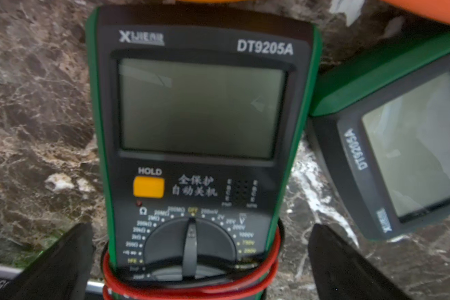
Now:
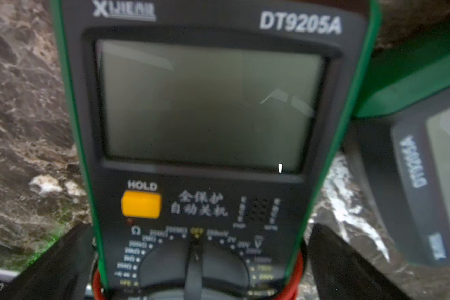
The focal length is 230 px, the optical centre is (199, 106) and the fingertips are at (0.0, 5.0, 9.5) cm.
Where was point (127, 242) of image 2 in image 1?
[135, 222]
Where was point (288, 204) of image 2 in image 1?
[264, 185]
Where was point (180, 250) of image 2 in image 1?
[179, 228]
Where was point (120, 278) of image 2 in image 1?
[128, 256]
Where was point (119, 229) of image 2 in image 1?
[129, 210]
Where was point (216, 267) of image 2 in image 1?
[208, 243]
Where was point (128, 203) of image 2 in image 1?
[138, 186]
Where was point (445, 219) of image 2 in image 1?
[387, 197]
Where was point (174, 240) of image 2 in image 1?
[174, 218]
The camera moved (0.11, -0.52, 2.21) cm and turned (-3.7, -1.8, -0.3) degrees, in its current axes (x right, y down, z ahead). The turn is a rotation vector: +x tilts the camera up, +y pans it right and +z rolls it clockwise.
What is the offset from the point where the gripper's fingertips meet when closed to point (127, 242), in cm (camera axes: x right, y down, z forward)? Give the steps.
Same point in image 1: (135, 222)
Lens distortion: small
Without the rotation = (135, 222) rotated by (3.7, 1.8, 0.3) degrees = (144, 203)
Parallax in y = 203 − 242 = -39 px
Pixels from centre = 203 − 106 = 97 px
Depth = (focal length × move down − pixels from centre × move ahead) ÷ parallax = (230 × (-0.52) − 97 × 2.21) ÷ (-39) = (-119.6 − 214.37) ÷ (-39) = -333.97 ÷ (-39) = 8.6 cm
Right of the camera ≈ -2.7 cm
Down from the camera ≈ 4.7 cm
From the fingertips = (right, down, depth) − fingertips = (-2.7, 4.7, 8.6) − (0.0, 5.0, 9.5) = (-2.7, -0.3, -0.9) cm
Between the fingers? maybe
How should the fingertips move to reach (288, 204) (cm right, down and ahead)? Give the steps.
Same point in image 1: (264, 185)
Lens distortion: small
Without the rotation = (264, 185) rotated by (3.7, 1.8, 0.3) degrees = (270, 170)
Parallax in y = 170 − 204 = -34 px
Pixels from centre = 170 − 106 = 64 px
Depth = (focal length × move down − pixels from centre × move ahead) ÷ parallax = (230 × (-0.52) − 64 × 2.21) ÷ (-34) = (-119.6 − 141.44) ÷ (-34) = -261.04 ÷ (-34) = 7.7 cm
Right of the camera ≈ 3.0 cm
Down from the camera ≈ 3.1 cm
From the fingertips = (right, down, depth) − fingertips = (3.0, 3.1, 7.7) − (0.0, 5.0, 9.5) = (3.0, -1.9, -1.8) cm
Between the fingers? no
